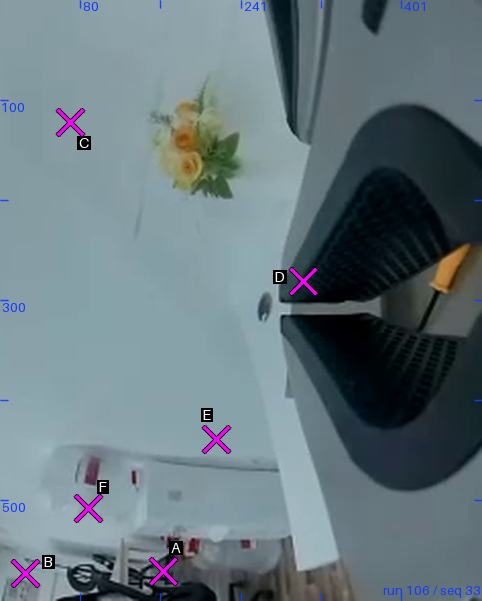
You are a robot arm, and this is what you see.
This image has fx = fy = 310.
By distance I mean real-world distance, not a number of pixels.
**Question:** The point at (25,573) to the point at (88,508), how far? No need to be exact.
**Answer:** 4.60 m

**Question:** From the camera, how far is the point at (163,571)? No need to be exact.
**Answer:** 3.08 m

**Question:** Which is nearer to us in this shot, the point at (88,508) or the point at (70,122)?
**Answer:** The point at (70,122)

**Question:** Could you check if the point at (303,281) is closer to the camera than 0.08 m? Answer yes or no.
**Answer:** No

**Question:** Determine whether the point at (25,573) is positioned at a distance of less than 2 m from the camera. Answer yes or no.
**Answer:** No

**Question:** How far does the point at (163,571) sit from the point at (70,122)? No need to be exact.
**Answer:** 4.64 m

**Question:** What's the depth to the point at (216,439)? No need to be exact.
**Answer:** 1.26 m

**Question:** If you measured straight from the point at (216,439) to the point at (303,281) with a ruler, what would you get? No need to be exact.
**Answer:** 1.30 m

